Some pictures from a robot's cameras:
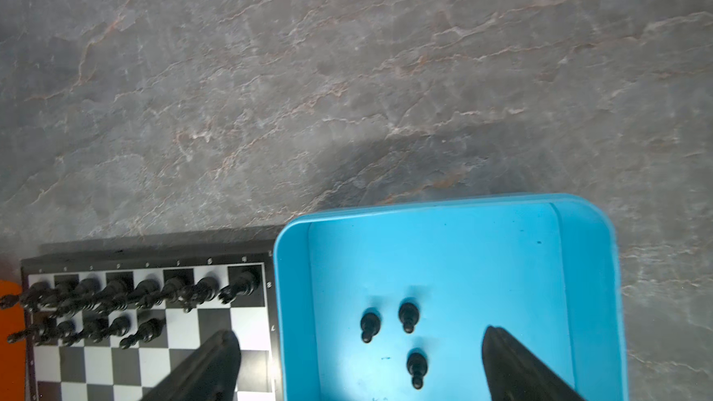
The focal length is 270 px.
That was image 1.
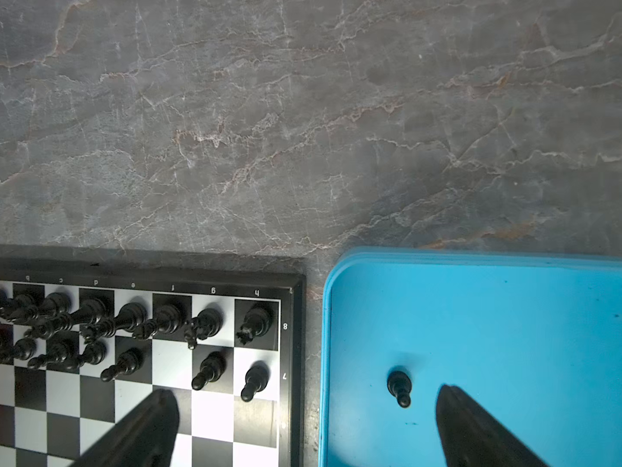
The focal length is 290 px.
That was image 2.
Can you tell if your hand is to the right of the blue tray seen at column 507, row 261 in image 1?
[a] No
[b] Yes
[a] No
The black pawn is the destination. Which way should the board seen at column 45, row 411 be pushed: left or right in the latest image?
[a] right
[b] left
[a] right
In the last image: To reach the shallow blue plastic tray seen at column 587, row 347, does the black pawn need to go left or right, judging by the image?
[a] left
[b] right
[b] right
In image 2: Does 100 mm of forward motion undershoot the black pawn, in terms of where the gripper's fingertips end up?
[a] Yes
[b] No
[b] No
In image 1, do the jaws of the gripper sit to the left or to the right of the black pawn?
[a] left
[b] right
[a] left
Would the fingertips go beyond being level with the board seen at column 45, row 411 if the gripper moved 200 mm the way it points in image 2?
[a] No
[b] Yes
[b] Yes
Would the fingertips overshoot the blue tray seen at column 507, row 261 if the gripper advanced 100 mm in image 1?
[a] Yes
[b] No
[a] Yes
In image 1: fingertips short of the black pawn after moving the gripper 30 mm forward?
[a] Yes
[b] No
[a] Yes
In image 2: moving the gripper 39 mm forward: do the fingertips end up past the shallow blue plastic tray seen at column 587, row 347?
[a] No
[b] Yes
[a] No
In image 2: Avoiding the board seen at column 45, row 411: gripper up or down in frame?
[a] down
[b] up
[b] up
